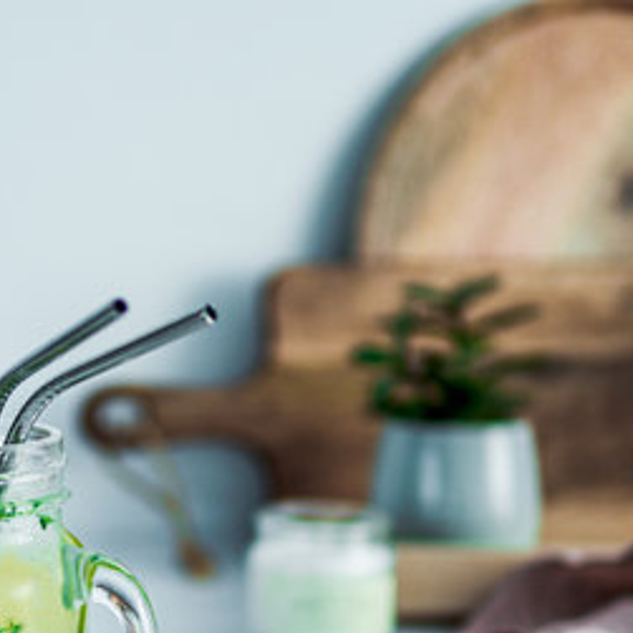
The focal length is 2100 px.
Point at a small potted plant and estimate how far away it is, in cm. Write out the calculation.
Pixel: (452, 419)
Edge pixels: (437, 288), (470, 543)
Size in the image = sqrt((470 - 437)**2 + (543 - 288)**2) = 257 px
Physical size ~ 11.5 cm
Depth = focal length * physical size / size in the image = 2100 * 11.5 / 257 = 94.0 cm
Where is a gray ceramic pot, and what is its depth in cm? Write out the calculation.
Pixel: (460, 482)
Edge pixels: (374, 467), (538, 495)
Size in the image = sqrt((538 - 374)**2 + (495 - 467)**2) = 166 px
Physical size ~ 7.4 cm
Depth = focal length * physical size / size in the image = 2100 * 7.4 / 166 = 93.6 cm
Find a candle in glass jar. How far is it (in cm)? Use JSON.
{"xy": [321, 578], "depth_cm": 85.9}
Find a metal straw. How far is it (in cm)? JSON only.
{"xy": [99, 369], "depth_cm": 61.6}
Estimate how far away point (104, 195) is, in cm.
104.0
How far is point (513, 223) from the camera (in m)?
1.054
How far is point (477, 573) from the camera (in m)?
0.917
